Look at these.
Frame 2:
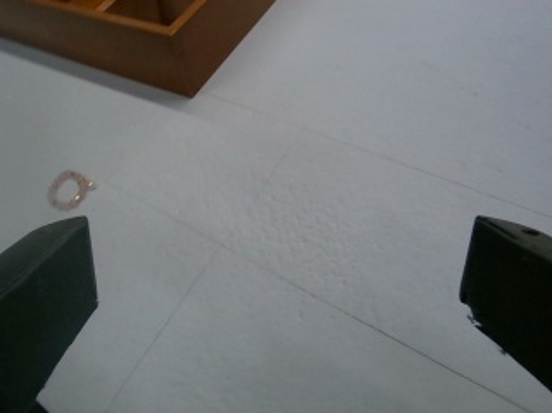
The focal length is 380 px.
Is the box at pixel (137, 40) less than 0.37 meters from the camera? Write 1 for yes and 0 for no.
1

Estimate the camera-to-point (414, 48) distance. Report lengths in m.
It's roughly 0.270 meters from the lens.

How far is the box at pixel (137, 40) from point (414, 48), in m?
~0.189 meters

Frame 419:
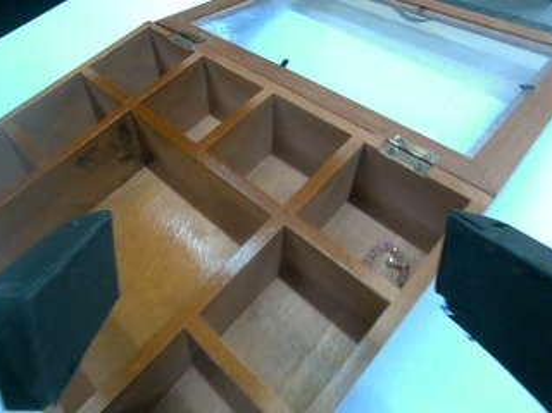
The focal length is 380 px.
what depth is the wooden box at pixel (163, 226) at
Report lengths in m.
I'd estimate 0.235 meters.

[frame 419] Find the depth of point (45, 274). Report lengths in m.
0.063 meters or so.

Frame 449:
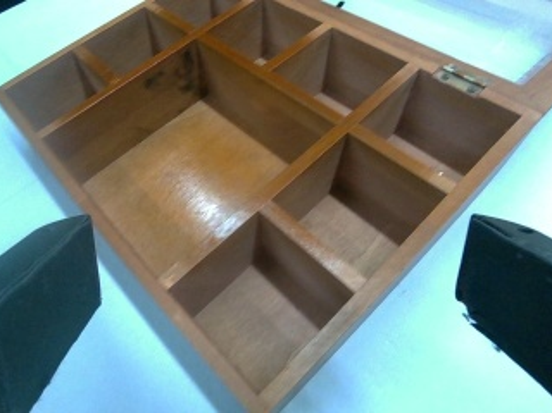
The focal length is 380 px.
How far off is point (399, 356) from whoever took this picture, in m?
Roughly 0.187 meters from the viewpoint.

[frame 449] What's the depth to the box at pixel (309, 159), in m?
0.187 meters or so.

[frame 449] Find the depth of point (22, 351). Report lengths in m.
Around 0.060 meters.

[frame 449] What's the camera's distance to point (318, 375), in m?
Roughly 0.183 meters.

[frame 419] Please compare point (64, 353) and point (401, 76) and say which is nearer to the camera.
Going with point (64, 353).

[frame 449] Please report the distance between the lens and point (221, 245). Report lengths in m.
Looks like 0.168 meters.

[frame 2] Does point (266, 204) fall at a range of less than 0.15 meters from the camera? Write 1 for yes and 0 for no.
0

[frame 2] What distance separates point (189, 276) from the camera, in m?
It's roughly 0.192 meters from the lens.

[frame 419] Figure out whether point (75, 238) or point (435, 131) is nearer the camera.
point (75, 238)

